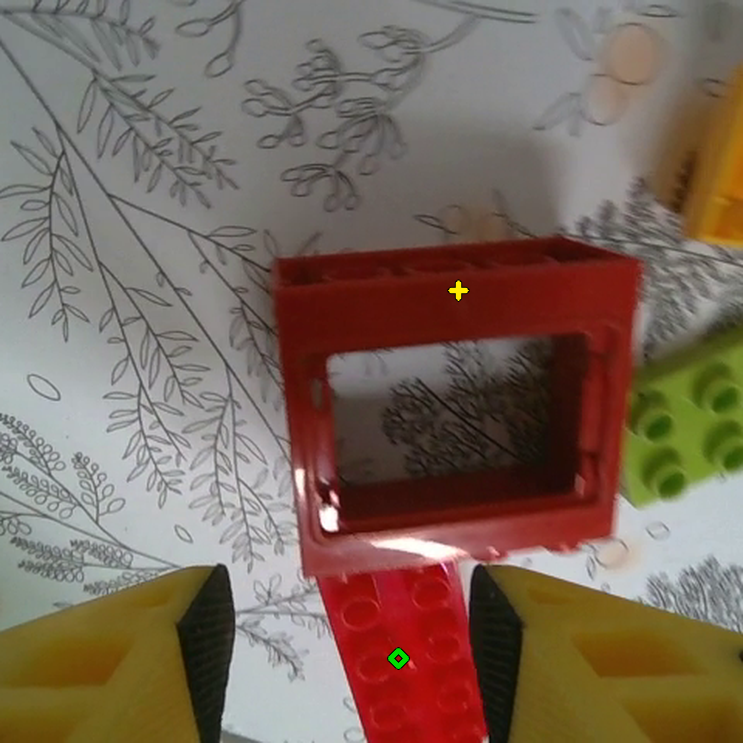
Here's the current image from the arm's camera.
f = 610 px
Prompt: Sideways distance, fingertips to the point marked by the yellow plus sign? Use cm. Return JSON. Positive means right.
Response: {"right_cm": 1.8}

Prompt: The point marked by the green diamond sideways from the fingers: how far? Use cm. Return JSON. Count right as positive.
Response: {"right_cm": 1.2}

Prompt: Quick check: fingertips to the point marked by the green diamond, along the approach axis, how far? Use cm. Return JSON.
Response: {"estimate_cm": 2.9}

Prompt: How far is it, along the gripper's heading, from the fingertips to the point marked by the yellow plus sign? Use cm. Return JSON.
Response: {"estimate_cm": 2.7}

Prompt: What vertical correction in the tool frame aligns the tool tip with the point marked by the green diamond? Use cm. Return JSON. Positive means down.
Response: {"down_cm": 5.1}

